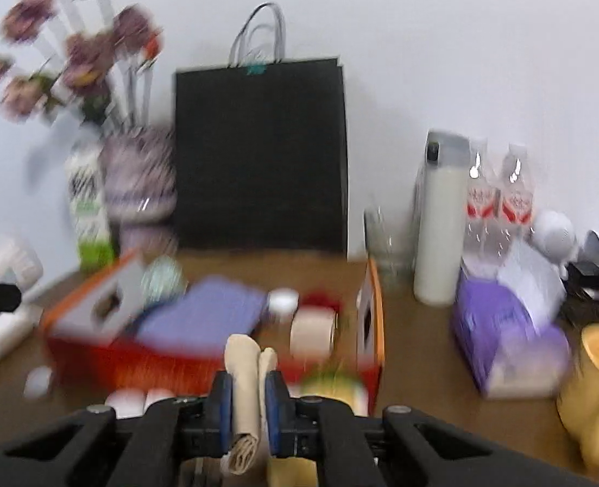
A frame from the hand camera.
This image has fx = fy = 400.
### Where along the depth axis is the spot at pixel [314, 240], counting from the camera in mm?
565 millimetres

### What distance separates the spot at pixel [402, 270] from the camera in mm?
571 millimetres

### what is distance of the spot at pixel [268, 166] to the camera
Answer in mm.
552 millimetres

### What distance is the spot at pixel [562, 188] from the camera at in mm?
564 millimetres

